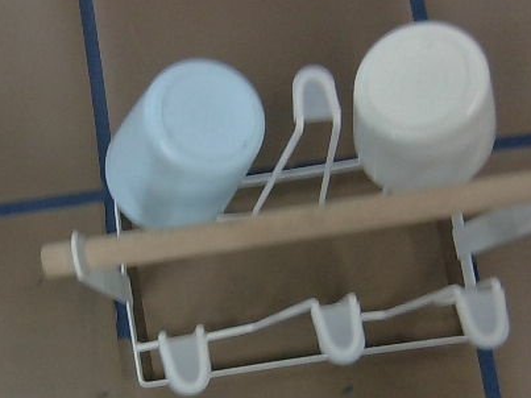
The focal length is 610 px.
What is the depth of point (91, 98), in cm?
44.2
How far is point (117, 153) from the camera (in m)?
0.315
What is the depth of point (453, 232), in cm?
41.3
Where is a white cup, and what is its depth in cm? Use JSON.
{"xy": [186, 146], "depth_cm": 26.9}
